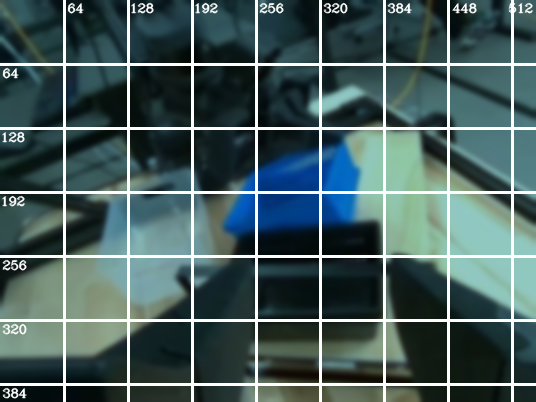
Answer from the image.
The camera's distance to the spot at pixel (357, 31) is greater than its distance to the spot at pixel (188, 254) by 299.8 cm.
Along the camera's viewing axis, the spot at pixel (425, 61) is 303.0 cm out.
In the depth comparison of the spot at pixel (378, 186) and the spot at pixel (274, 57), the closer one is the spot at pixel (274, 57).
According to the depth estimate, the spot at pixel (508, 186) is 53.6 cm from the camera.
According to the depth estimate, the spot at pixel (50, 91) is 124.6 cm from the camera.
